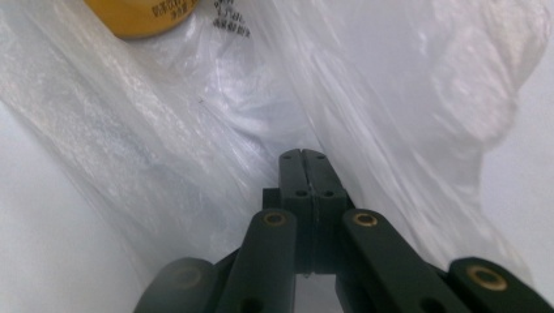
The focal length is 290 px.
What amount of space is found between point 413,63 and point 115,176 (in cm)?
15.1

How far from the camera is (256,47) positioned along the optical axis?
134 mm

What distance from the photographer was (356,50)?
0.463 ft

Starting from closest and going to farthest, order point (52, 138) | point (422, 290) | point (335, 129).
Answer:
point (422, 290) < point (52, 138) < point (335, 129)

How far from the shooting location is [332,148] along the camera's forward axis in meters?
0.145

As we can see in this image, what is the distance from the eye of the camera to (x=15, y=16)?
0.362 ft

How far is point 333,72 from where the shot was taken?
5.37 inches

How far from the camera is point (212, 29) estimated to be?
0.130m

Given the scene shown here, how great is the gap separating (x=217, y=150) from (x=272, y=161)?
0.026 m

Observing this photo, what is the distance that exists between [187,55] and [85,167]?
0.212 feet

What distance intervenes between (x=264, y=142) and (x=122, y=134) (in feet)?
0.199

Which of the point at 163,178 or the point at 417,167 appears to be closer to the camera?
the point at 163,178

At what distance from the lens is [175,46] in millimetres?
128

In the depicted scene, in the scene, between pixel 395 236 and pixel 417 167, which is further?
pixel 417 167

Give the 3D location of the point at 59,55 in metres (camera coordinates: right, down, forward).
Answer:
(-0.088, -0.041, 0.114)

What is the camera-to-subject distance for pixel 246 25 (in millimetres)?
132

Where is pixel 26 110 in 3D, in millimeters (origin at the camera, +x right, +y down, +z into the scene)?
(-97, -18, 109)

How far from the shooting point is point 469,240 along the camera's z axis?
0.150 m

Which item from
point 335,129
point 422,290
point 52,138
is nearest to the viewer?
point 422,290

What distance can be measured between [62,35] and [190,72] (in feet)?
0.165

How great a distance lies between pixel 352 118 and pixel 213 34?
0.076 metres

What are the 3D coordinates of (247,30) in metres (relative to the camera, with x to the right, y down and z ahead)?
(-0.014, -0.059, 0.132)

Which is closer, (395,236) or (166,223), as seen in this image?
(395,236)
